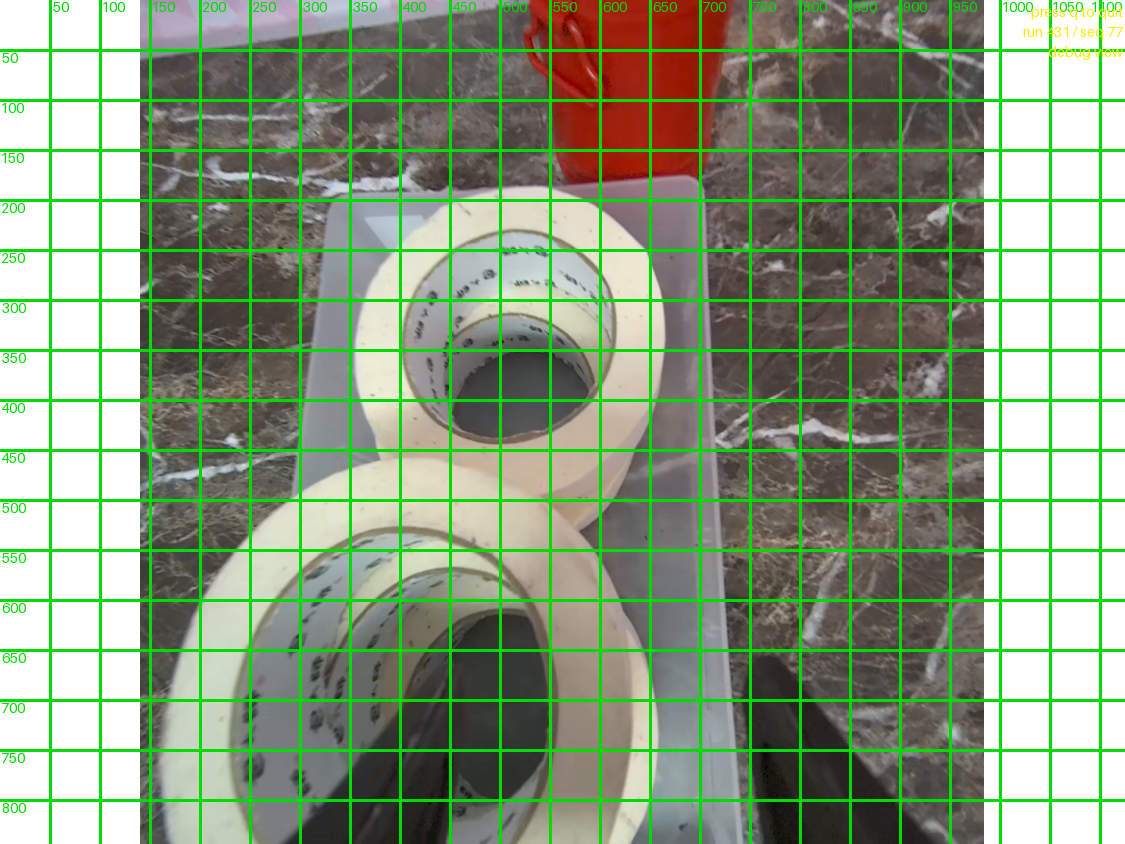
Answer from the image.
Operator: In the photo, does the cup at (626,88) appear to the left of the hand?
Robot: No.
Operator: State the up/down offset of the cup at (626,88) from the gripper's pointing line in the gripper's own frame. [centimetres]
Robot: 11.8 cm up in the tool frame.
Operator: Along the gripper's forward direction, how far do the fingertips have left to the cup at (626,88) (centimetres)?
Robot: Still 18.2 cm.
